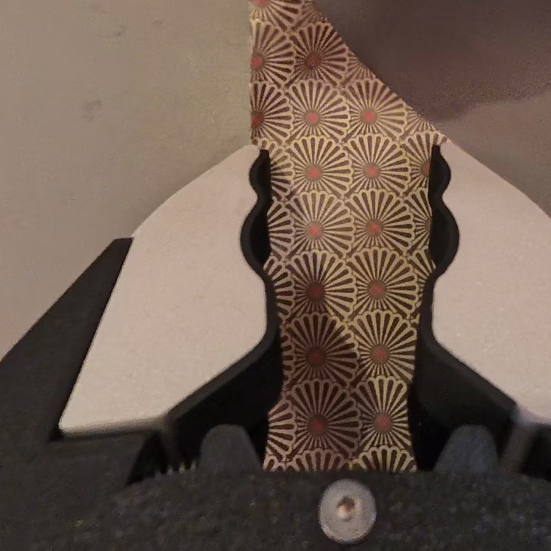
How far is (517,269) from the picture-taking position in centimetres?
7.9

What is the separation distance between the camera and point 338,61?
5.50 inches

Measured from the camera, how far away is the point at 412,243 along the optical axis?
0.448ft

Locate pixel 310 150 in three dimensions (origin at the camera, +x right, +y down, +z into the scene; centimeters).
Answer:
(1.2, -4.0, 14.3)

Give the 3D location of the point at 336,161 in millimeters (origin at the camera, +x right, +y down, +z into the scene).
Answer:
(20, -36, 141)

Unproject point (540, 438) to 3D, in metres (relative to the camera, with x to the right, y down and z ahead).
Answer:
(0.035, 0.021, 0.061)

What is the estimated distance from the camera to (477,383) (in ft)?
0.22

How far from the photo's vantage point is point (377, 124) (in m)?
0.14

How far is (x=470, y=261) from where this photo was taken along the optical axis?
0.269ft

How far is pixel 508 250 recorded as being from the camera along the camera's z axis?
0.08 m

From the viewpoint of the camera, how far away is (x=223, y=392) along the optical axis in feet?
0.24

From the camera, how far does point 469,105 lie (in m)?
0.13
